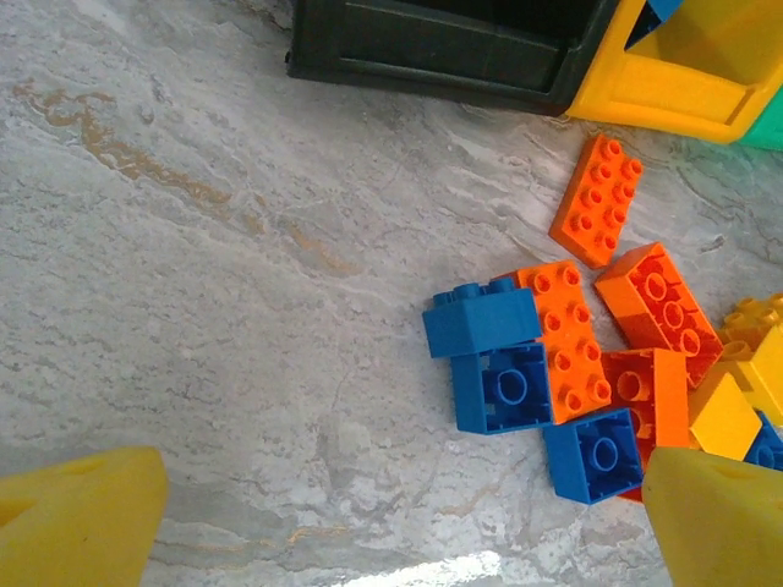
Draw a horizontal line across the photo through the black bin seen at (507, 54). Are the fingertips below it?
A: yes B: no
A
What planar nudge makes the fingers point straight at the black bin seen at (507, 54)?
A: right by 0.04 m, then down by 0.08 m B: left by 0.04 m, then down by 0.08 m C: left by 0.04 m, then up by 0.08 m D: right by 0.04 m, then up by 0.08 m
D
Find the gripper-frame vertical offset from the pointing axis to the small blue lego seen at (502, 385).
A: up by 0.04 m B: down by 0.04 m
B
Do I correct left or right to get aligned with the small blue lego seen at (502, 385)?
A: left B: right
B
